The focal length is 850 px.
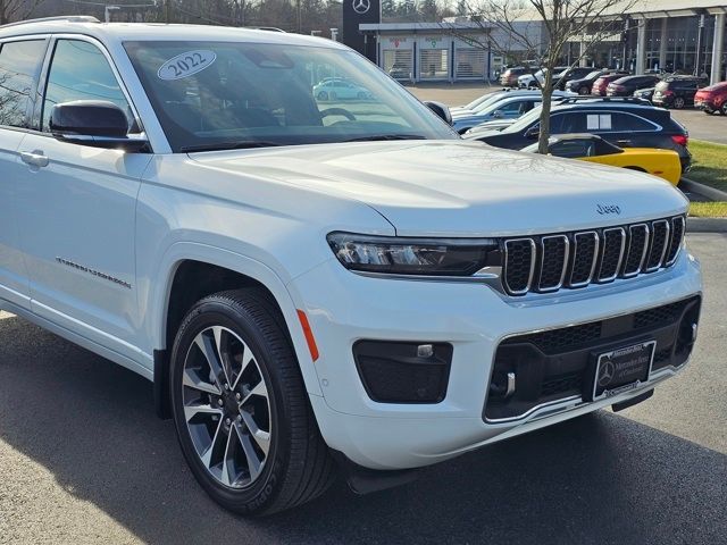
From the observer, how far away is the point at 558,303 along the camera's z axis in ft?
9.70

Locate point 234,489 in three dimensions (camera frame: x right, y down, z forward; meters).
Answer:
(-0.51, 0.87, 3.38)

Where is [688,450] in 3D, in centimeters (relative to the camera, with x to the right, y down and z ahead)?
(158, 86, 412)

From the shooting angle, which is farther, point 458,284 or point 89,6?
point 89,6

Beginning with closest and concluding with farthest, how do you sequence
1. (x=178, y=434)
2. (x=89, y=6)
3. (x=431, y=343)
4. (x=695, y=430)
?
(x=431, y=343)
(x=178, y=434)
(x=695, y=430)
(x=89, y=6)

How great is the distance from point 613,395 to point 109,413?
2.65 m

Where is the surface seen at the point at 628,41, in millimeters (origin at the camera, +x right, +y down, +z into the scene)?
(19338, -16853, 61938)

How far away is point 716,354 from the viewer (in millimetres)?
5598

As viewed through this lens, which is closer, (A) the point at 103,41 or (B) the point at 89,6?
(A) the point at 103,41

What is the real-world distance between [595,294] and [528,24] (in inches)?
1164

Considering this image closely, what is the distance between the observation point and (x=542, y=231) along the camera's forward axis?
2949mm

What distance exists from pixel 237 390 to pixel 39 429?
1578 mm

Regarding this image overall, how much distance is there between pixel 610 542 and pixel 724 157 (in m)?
17.8

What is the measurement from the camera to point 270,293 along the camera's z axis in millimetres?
3180

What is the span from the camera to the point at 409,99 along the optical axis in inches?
194

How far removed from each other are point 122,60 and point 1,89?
1.55 m

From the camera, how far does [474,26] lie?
64.0 ft

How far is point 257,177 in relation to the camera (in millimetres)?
3275

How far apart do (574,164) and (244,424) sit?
1.91 meters

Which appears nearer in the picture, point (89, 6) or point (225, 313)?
point (225, 313)

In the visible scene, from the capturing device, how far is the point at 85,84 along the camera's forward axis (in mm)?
4305

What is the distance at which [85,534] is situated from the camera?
132 inches

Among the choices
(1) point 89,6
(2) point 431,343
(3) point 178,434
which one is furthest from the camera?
(1) point 89,6
